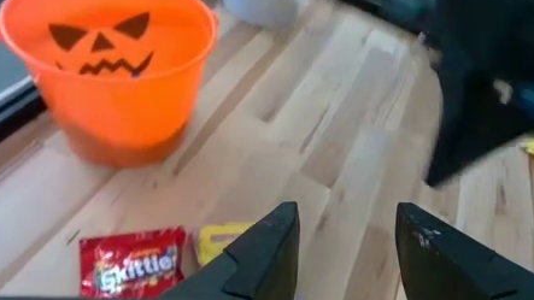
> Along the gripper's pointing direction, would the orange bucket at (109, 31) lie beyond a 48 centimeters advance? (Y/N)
N
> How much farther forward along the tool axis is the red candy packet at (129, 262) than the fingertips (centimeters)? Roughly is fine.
15 centimeters
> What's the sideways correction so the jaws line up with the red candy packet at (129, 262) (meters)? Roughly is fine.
left 0.15 meters
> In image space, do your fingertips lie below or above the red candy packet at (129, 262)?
above
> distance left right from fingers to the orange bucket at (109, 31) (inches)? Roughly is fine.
left 8 inches
